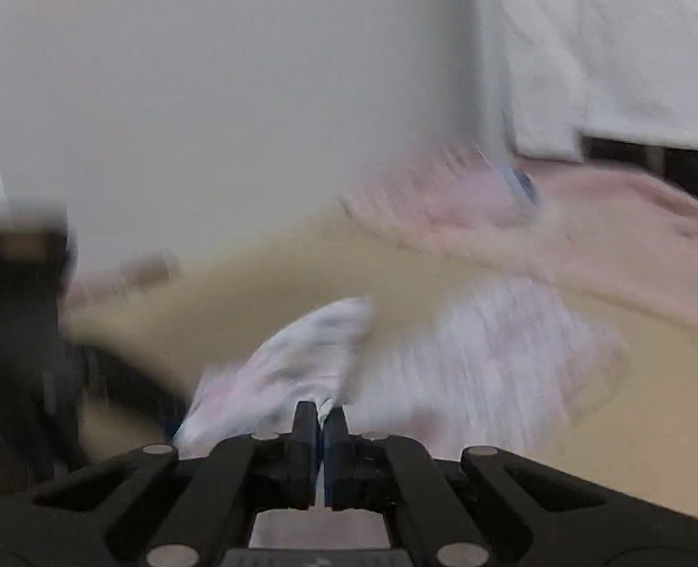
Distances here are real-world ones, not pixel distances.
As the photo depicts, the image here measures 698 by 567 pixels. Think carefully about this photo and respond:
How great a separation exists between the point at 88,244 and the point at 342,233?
31.3cm

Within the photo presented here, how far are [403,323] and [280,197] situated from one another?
343 millimetres

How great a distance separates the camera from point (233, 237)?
639mm

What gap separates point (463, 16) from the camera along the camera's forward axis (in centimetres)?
83.5

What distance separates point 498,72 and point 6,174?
857 millimetres

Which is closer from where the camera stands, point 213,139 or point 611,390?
point 611,390

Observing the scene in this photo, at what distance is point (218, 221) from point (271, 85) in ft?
0.649

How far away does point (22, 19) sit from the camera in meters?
0.388

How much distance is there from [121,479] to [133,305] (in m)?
0.446

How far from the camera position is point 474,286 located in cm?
47.0

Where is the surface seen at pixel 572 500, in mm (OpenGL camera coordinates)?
(38, -36, -72)

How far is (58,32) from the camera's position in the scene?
42.1 centimetres

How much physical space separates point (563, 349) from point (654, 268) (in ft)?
0.616

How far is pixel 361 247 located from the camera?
1.883 ft

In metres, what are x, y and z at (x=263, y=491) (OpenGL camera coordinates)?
(-0.016, -0.040, -0.088)

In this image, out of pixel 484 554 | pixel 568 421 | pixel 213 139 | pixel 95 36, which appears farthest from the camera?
pixel 213 139

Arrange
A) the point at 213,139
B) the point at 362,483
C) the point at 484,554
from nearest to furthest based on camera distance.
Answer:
the point at 484,554, the point at 362,483, the point at 213,139

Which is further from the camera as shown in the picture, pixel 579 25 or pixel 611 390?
pixel 579 25

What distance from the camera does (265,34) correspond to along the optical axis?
59.5cm

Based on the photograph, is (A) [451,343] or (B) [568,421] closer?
(B) [568,421]

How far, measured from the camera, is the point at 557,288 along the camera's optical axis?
0.452 m

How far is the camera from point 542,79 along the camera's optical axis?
0.674 m

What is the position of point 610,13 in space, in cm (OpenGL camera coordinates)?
(38.0, 38.9, -56.3)
